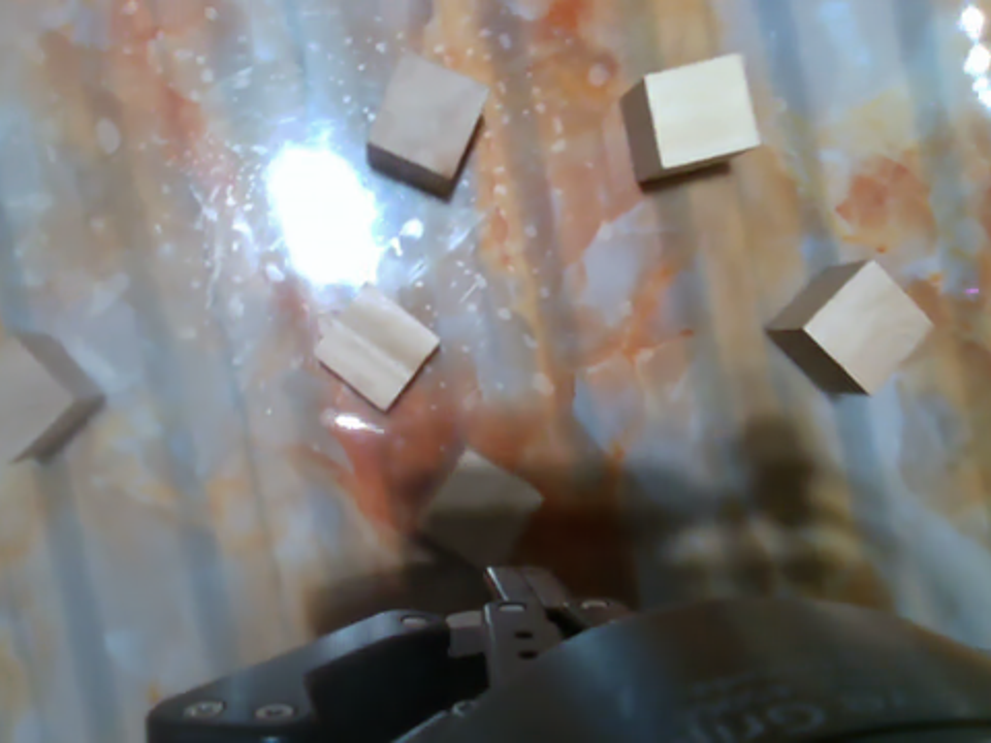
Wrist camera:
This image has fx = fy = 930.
Q: narrower than 70 mm, the pale block at (376,347)?
A: yes
Q: How far is the pale block at (376,347) to the turned block at (32,399)?
A: The distance is about 109 mm.
Q: Say the depth of the turned block at (32,399).
A: The turned block at (32,399) sits about 293 mm away.
